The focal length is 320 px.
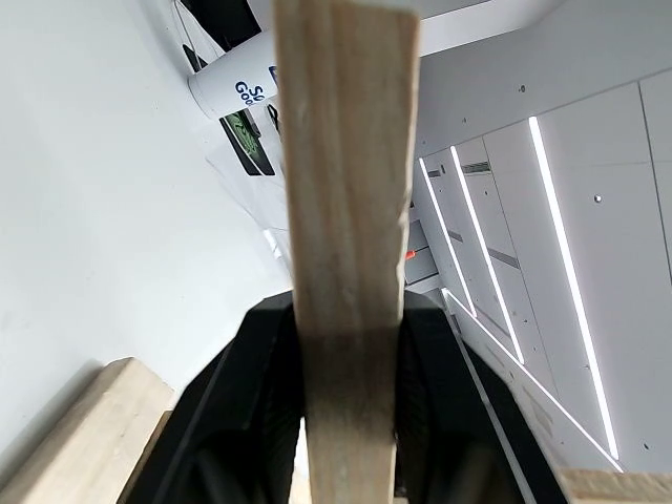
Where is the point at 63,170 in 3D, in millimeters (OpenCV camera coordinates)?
(-175, -65, 198)

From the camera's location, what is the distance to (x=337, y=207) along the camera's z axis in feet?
0.204

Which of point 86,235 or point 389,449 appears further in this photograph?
point 86,235

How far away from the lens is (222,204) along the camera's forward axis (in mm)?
420

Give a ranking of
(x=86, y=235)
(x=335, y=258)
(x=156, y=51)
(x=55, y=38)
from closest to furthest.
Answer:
(x=335, y=258)
(x=86, y=235)
(x=55, y=38)
(x=156, y=51)

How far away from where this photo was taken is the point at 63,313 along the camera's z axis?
0.533 ft

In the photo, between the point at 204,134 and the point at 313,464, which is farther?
the point at 204,134

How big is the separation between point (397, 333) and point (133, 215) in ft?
0.830

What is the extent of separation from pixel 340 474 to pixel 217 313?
24.9 cm

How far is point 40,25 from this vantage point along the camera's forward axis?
22.3cm

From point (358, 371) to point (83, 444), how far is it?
0.134 metres

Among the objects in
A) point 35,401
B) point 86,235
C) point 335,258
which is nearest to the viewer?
point 335,258

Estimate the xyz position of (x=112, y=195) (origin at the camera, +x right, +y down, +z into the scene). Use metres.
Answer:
(-0.168, -0.058, 0.232)

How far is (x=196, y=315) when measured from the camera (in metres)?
0.270

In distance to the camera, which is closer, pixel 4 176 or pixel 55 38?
pixel 4 176

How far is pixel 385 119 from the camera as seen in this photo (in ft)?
0.192

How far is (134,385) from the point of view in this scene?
16.4cm

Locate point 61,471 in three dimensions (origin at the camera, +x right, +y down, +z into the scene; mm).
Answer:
(-106, 74, 118)

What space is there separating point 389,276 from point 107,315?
19.3 centimetres

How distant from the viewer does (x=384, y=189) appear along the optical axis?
0.202ft

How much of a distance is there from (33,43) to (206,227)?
0.187 m

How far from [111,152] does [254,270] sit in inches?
8.58

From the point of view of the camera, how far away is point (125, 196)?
0.245 meters
